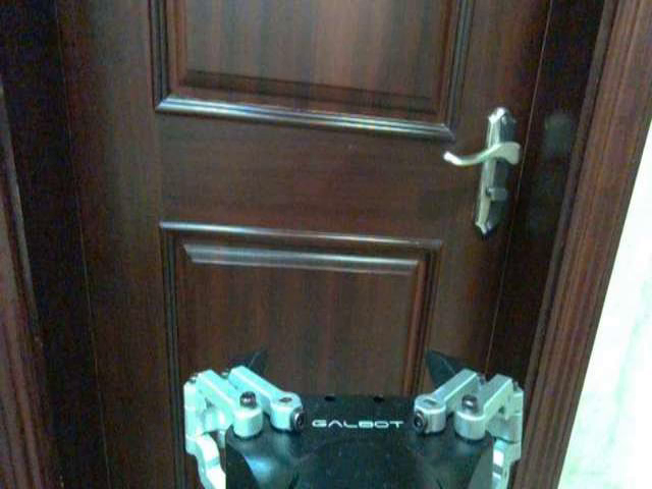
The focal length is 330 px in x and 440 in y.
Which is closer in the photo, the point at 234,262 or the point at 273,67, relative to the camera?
the point at 273,67

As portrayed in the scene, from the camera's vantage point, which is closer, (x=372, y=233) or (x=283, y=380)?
(x=372, y=233)

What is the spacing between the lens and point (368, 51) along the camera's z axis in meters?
0.479

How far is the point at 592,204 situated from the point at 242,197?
0.485 m

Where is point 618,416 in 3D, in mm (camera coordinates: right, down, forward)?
(466, 203, 532)

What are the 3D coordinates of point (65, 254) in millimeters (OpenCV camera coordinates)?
(-376, 7, 470)

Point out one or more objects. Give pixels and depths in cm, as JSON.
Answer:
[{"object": "door", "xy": [306, 184], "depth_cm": 51.3}]

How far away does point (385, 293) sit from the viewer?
563mm

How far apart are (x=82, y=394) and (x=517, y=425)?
0.616 m

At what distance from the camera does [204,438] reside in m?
0.149

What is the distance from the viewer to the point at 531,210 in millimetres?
504

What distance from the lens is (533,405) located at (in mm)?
495

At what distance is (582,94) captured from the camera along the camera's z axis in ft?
1.403

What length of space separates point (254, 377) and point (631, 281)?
57.7cm

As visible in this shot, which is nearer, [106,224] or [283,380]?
[106,224]

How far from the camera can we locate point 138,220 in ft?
1.656

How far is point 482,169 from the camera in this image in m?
0.521

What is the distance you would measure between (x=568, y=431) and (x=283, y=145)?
532 millimetres
